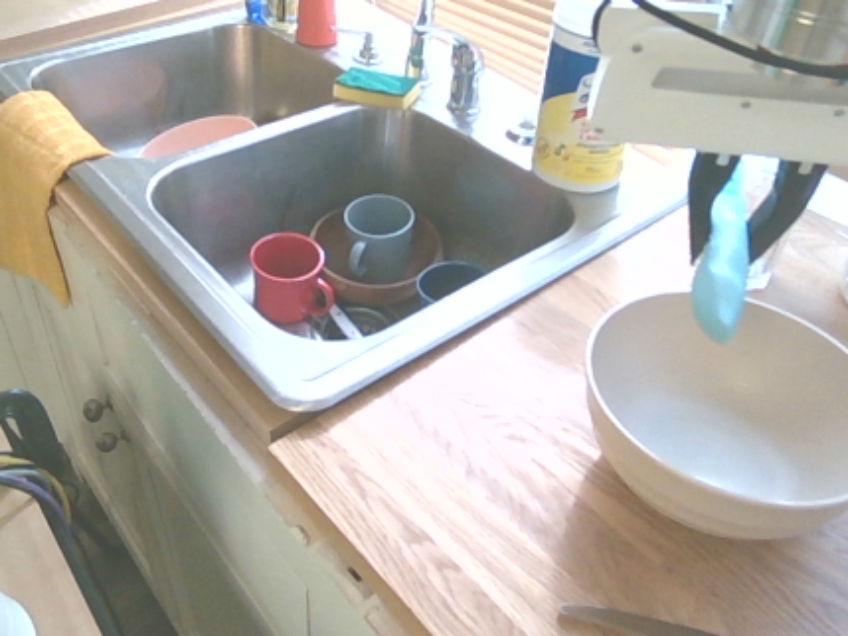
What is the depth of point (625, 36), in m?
0.40
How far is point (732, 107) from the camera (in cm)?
40.8
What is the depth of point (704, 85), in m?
0.41
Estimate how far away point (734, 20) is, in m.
0.38
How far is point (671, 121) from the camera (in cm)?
42.3
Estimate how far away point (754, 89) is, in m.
0.40
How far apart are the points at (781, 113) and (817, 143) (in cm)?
2.7
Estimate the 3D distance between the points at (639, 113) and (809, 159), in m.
0.09
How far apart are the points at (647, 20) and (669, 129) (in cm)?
6.4
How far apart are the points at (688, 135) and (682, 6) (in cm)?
7.1
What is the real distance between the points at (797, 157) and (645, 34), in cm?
11.1
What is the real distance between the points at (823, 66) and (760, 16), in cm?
4.0
